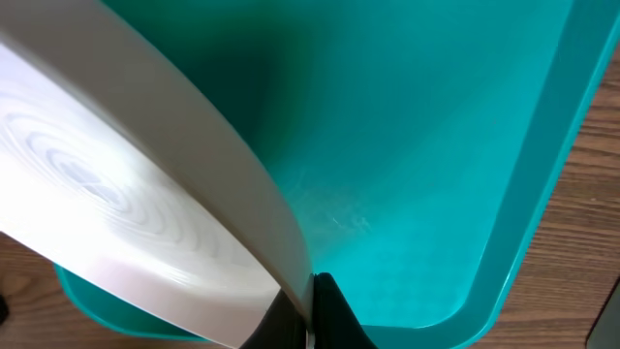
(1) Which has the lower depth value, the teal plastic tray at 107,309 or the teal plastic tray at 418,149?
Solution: the teal plastic tray at 418,149
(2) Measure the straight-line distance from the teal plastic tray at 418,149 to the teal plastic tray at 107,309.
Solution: 25.1 centimeters
